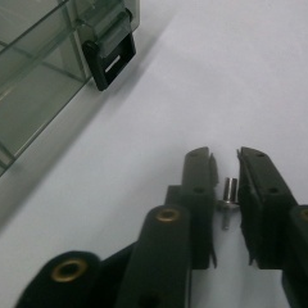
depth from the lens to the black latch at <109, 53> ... 4.7 inches.
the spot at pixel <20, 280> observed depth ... 3.8 inches.
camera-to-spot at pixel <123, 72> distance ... 5.5 inches.
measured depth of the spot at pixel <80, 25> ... 4.1 inches.
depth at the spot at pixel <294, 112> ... 5.2 inches.
